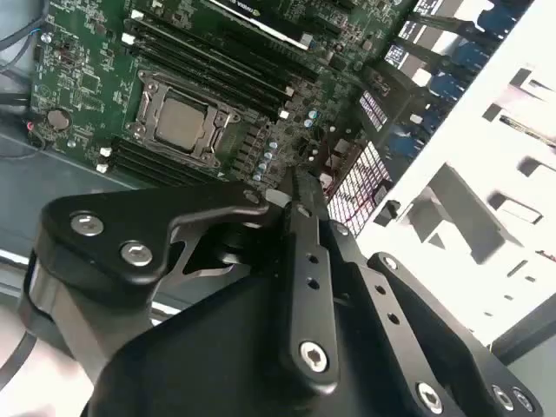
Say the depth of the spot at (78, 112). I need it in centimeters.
34.3 centimetres

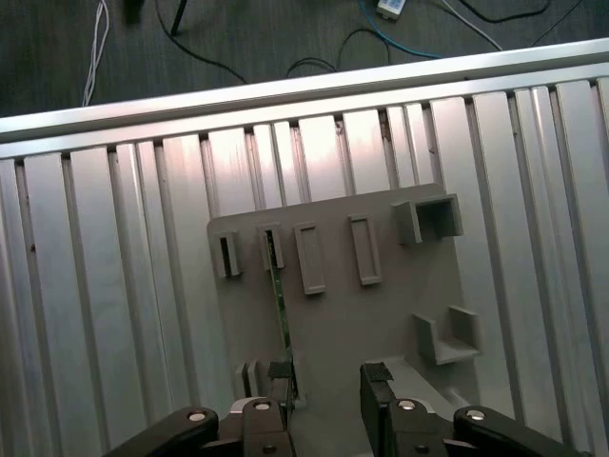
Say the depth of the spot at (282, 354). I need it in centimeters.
31.4 centimetres

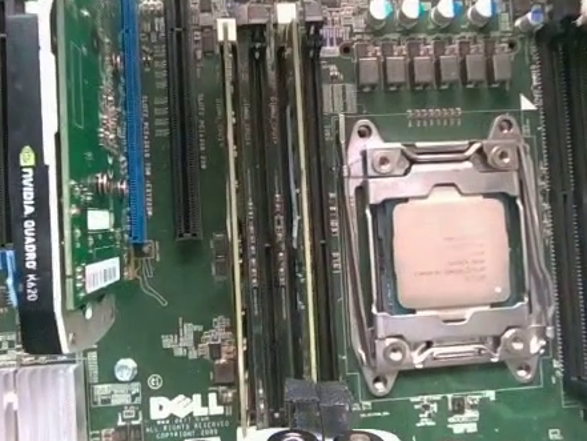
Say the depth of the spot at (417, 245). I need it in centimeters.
19.6 centimetres

